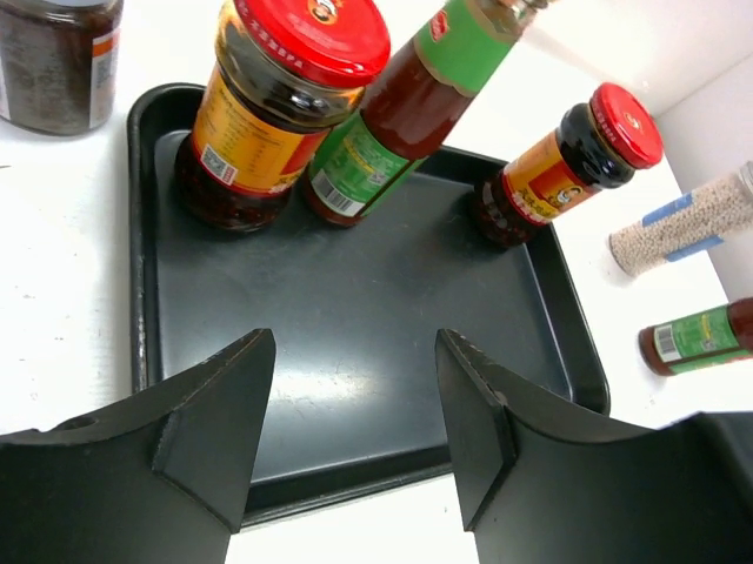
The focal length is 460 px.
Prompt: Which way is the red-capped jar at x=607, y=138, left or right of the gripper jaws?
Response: Right.

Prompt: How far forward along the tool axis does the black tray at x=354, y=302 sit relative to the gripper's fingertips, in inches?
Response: 4.0 inches.

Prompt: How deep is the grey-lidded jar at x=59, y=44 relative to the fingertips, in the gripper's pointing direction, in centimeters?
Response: 11.7 centimeters.

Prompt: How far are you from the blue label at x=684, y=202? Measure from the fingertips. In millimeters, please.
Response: 444 millimeters.

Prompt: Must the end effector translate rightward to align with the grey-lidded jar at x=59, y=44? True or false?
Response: False.

